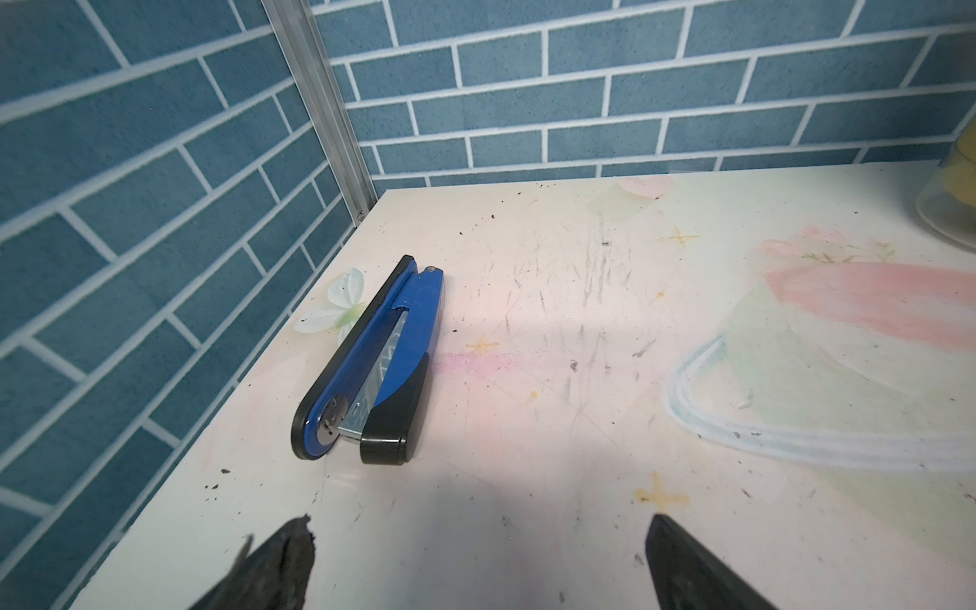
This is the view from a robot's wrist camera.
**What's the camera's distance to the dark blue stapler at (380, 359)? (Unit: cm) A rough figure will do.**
The camera depth at the dark blue stapler at (380, 359) is 23 centimeters.

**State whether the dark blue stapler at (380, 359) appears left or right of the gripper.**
With respect to the fingers, the dark blue stapler at (380, 359) is located on the left.

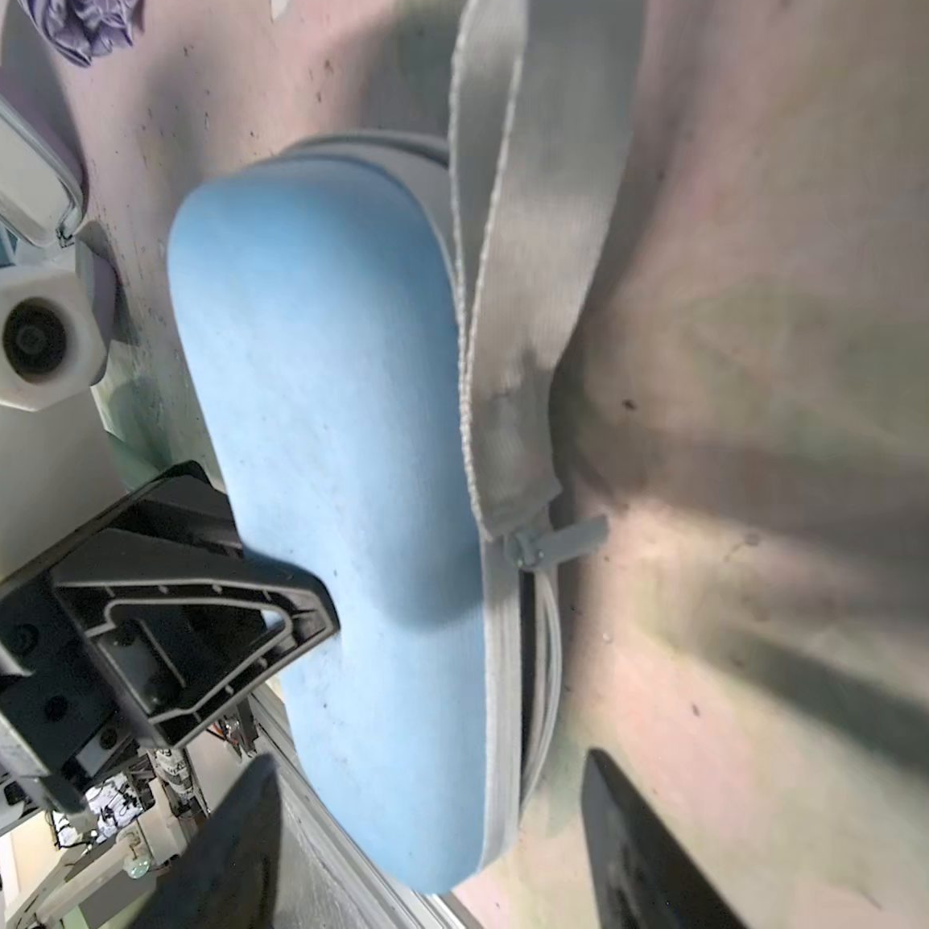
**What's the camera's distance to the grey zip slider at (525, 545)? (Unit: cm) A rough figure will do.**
The camera depth at the grey zip slider at (525, 545) is 10 centimeters.

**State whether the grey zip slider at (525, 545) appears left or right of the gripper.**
With respect to the fingers, the grey zip slider at (525, 545) is located on the right.

